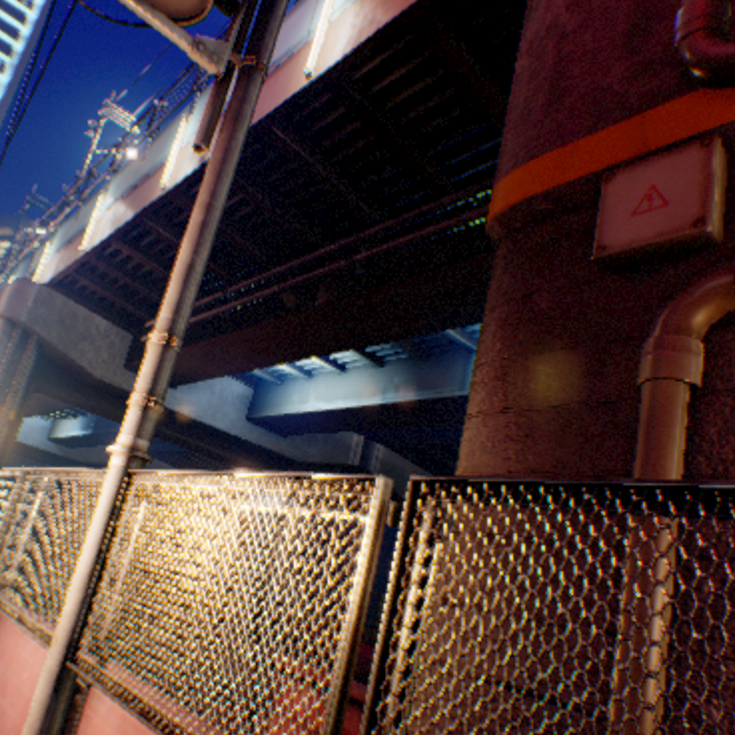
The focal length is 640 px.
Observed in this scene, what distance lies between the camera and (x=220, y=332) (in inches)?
671

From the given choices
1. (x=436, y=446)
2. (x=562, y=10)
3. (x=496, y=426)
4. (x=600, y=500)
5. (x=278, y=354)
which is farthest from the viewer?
(x=436, y=446)

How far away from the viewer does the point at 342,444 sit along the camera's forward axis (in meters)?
28.3

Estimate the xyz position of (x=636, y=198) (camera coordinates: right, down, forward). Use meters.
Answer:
(1.47, -0.94, 3.99)

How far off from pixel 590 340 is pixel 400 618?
8.19 feet

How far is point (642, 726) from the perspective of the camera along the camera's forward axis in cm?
270

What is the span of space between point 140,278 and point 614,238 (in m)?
16.9

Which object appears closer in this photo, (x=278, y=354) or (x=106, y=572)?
(x=106, y=572)

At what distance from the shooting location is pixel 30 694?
4.02m

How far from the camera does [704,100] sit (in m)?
4.10

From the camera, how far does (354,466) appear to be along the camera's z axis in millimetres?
29449

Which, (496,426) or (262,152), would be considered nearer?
(496,426)

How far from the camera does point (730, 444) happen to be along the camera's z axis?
3.27 metres

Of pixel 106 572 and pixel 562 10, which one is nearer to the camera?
pixel 106 572

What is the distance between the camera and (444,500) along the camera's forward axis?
2062 millimetres

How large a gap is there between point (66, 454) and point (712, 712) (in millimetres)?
47702

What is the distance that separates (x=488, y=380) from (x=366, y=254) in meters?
8.82

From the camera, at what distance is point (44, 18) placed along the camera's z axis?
6106cm

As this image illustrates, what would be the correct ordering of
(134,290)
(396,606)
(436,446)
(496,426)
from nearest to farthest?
(396,606)
(496,426)
(134,290)
(436,446)

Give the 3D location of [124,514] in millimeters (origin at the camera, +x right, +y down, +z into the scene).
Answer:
(-1478, 894, 3645)

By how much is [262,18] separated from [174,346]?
108 inches

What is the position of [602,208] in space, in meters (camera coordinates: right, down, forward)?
(1.34, -0.92, 4.12)

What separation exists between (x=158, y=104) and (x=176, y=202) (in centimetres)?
428
